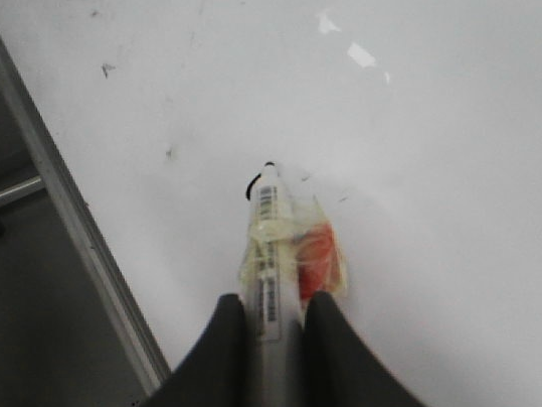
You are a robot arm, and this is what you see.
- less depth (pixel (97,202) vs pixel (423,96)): Pixel (423,96).
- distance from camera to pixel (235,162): 8.5 inches.
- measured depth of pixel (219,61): 8.8 inches.
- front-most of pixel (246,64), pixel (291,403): Pixel (291,403).
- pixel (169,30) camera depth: 9.6 inches.
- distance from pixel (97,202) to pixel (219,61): 4.3 inches.
